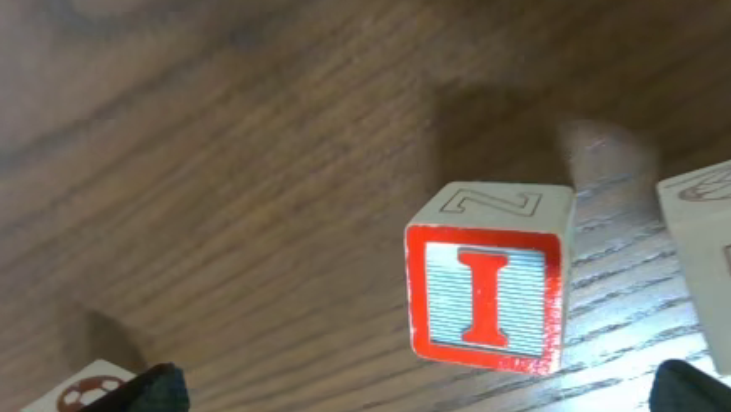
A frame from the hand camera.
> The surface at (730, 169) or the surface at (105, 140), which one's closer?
the surface at (730, 169)
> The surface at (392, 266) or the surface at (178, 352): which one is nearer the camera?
the surface at (392, 266)
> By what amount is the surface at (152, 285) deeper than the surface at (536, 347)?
8.3 centimeters
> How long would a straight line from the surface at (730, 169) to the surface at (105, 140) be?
16.7 centimeters
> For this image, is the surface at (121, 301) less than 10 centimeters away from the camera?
no
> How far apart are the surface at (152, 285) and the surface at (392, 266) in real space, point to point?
8.7 centimeters
